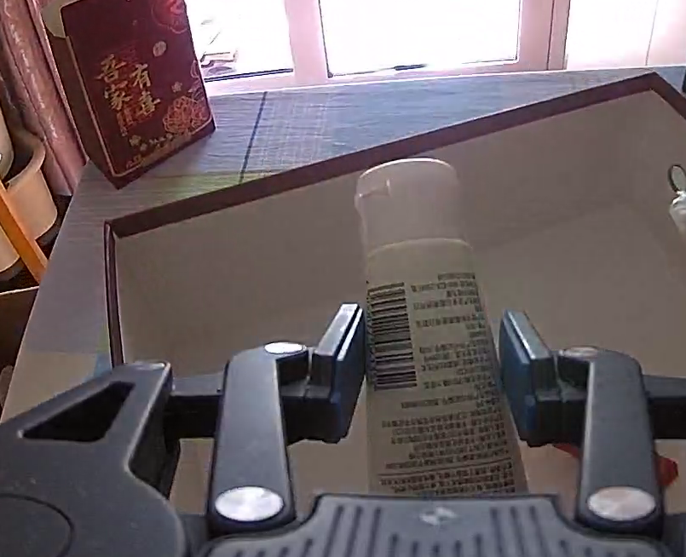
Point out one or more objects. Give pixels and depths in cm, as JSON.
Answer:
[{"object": "white cream tube", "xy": [428, 301], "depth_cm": 14.6}, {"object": "dark red gift bag", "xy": [138, 79], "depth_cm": 45.3}, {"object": "open brown box", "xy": [256, 273], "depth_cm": 37.2}]

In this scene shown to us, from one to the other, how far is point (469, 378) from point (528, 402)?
0.04 metres

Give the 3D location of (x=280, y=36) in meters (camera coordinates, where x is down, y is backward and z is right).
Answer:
(-0.748, -1.881, -0.209)

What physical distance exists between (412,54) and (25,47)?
1085 millimetres

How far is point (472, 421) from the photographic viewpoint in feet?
0.45

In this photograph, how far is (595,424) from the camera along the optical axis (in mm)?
79

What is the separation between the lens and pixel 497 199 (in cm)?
39.0

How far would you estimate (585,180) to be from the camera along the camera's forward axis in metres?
0.41

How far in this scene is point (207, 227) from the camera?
0.34 m

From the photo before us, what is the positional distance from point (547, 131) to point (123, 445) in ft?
1.11

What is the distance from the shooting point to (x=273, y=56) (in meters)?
1.86

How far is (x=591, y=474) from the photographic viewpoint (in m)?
0.07

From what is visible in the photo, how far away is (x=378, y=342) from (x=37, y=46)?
4.900ft

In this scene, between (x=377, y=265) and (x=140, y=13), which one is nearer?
(x=377, y=265)

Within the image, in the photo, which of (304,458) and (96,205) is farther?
(96,205)

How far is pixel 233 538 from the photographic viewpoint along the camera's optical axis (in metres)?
0.06

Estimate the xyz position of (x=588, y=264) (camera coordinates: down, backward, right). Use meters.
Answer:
(-0.007, -0.410, 0.166)

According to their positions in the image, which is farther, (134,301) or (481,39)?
(481,39)
